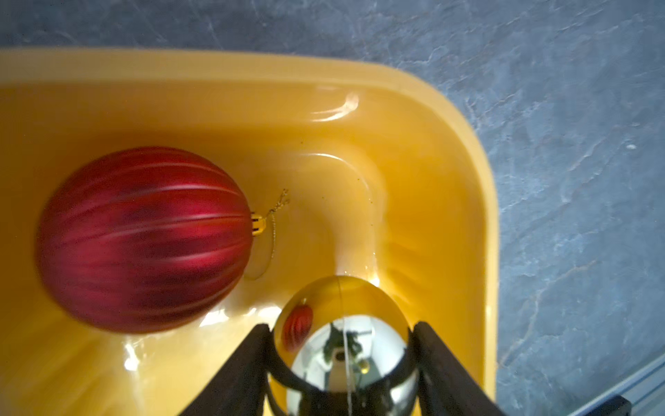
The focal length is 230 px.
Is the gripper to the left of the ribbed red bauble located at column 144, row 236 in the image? no
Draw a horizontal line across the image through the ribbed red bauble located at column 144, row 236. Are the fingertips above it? no
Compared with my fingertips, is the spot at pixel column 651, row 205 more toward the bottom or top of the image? top
